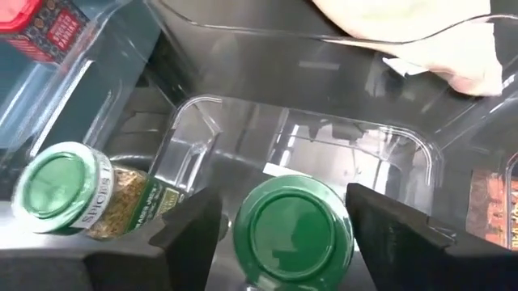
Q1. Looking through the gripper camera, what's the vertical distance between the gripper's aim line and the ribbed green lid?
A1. 0.6 centimeters down.

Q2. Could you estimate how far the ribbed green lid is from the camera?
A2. Approximately 9.6 centimeters.

